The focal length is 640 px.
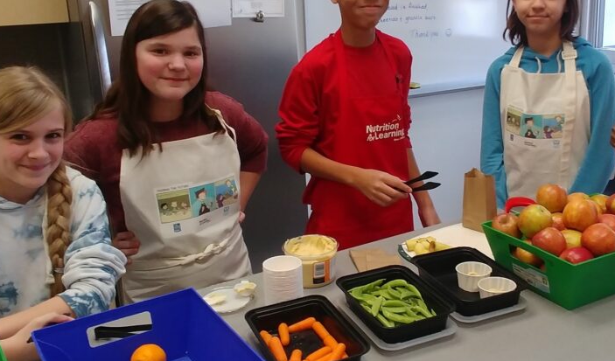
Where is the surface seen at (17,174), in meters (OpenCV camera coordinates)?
(-0.55, -0.01, 1.25)

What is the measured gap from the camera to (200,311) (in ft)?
3.49

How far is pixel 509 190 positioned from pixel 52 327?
1379 millimetres

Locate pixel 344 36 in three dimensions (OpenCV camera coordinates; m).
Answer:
(0.11, -0.42, 1.85)

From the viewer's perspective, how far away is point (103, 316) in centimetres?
102

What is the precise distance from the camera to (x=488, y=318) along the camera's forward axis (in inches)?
44.7

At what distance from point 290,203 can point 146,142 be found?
1.01m

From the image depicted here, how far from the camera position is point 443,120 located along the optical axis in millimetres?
3415

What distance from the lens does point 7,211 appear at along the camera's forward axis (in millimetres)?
1279

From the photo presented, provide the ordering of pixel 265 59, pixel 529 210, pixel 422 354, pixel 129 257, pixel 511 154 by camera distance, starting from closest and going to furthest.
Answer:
pixel 422 354 → pixel 529 210 → pixel 129 257 → pixel 511 154 → pixel 265 59

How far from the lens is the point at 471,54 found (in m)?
3.41

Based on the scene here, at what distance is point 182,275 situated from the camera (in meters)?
1.62

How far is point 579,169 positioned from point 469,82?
5.61 feet

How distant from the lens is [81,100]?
8.01ft

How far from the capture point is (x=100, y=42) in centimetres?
204

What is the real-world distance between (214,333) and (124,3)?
4.57ft

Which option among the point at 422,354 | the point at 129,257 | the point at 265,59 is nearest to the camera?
the point at 422,354

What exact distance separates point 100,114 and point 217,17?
0.74 meters

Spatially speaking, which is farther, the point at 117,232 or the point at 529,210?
the point at 117,232

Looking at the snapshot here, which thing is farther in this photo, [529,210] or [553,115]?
[553,115]

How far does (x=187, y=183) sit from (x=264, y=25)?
906 mm

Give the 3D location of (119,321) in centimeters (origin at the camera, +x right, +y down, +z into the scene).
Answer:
(-30, 23, 104)

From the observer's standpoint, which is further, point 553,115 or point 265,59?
point 265,59
